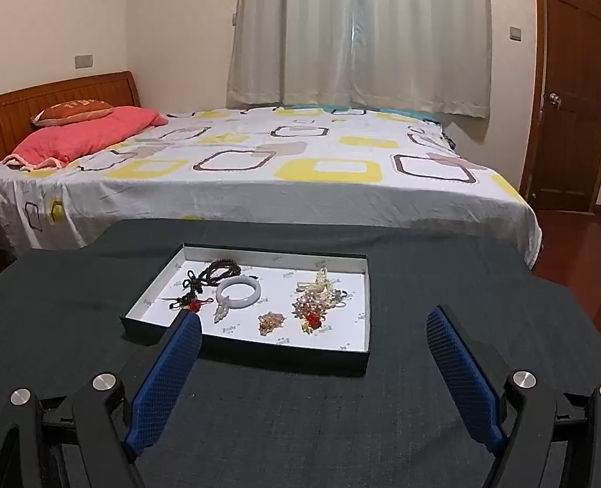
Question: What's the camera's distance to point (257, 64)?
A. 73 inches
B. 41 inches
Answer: A

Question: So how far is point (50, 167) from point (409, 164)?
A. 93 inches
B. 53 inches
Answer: B

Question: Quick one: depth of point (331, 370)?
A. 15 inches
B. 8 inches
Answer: A

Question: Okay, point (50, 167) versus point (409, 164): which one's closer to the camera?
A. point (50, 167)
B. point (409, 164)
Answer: B

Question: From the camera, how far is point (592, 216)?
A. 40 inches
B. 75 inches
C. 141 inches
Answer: B

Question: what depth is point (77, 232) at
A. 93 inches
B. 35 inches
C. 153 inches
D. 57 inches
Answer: B

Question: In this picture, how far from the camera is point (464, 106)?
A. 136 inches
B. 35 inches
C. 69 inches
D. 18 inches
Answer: C

